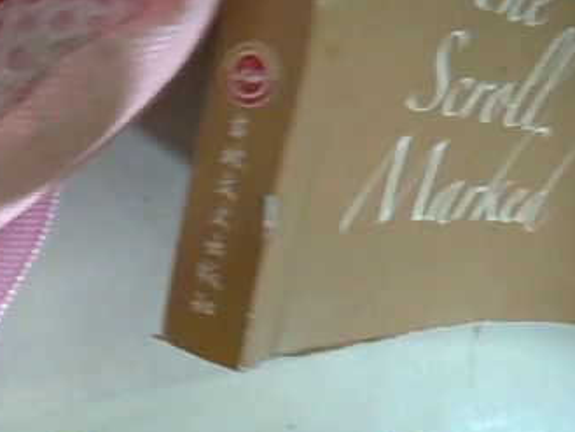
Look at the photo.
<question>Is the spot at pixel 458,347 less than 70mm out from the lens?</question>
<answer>no</answer>
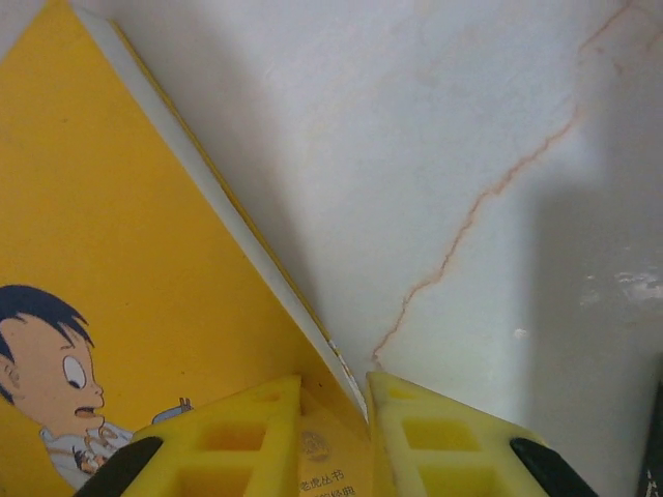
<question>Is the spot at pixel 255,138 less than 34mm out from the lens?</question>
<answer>no</answer>
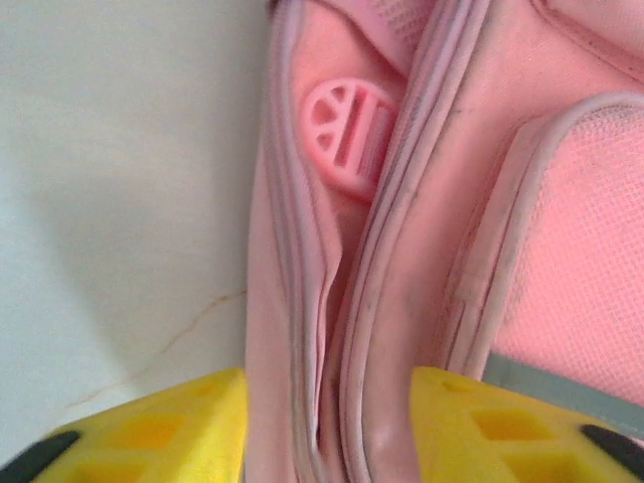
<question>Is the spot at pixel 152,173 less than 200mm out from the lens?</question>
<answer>yes</answer>
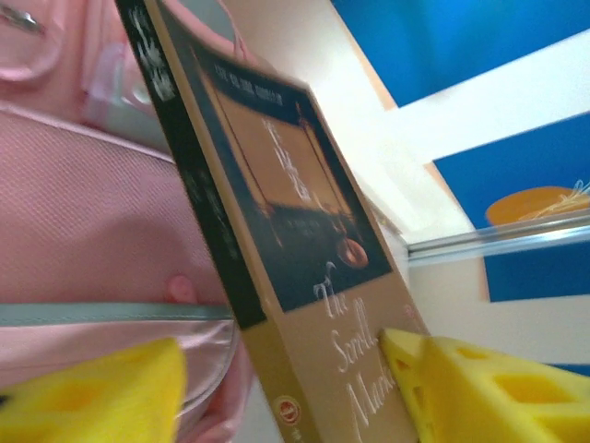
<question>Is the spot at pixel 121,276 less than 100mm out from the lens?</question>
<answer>no</answer>
